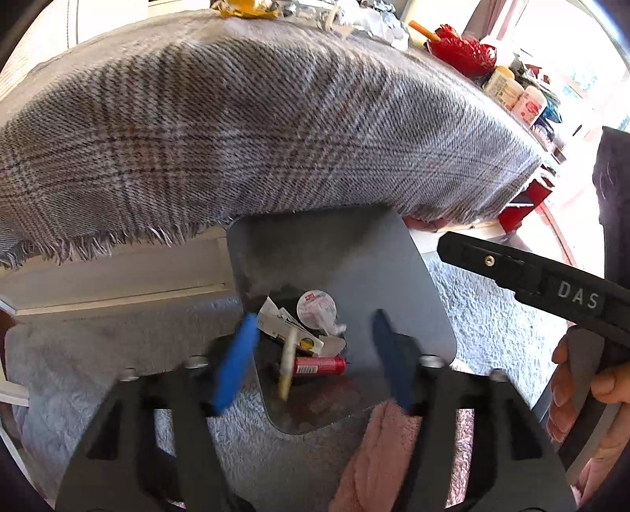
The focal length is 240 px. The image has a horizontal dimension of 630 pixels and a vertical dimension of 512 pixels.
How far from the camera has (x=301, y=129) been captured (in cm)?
13.4

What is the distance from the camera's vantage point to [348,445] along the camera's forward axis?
1.016 feet

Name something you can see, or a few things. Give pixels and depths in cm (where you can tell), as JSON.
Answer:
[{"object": "red basket", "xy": [460, 51]}, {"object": "grey plaid cloth", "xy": [256, 130], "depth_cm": 12.6}, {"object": "dark grey trash bin", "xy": [335, 240], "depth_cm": 22.8}, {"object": "yellow cap", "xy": [287, 364], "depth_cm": 13.8}]

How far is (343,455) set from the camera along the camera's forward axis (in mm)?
299

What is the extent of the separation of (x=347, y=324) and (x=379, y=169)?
0.435 feet

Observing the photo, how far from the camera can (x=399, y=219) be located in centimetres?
26.6

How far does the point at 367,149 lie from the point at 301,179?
0.056 meters

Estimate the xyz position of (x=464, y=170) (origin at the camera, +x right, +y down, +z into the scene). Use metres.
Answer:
(0.167, -0.094, 0.225)

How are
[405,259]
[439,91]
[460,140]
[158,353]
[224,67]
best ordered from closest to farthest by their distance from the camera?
[224,67], [439,91], [460,140], [405,259], [158,353]

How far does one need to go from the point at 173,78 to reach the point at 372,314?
21.8 cm

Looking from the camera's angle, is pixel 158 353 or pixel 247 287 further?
pixel 158 353

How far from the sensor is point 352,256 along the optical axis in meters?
0.225

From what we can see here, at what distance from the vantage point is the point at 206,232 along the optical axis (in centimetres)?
20.4

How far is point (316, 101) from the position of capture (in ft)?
0.385

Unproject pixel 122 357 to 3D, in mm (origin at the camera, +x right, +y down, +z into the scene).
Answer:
(-327, 174, 284)

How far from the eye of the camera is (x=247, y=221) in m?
0.212

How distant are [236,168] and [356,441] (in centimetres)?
42.6

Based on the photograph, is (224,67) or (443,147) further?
(443,147)
